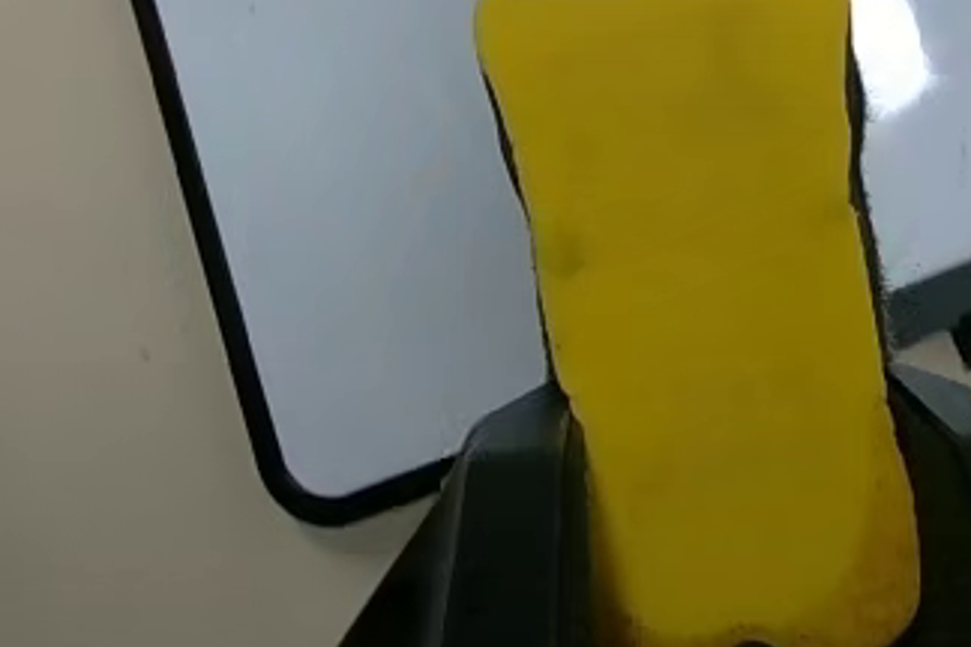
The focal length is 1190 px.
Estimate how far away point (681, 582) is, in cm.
8.3
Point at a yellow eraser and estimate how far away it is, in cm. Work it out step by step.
Pixel: (669, 88)
Edges: (549, 339), (870, 276)
Apparent size = √((870 - 549)² + (339 - 276)²) = 327 px
True size ≈ 2.5 cm
Distance = focal length · true size / apparent size = 1190 · 2.5 / 327 = 9.1 cm
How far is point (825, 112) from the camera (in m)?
0.096
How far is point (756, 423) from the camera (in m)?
0.087
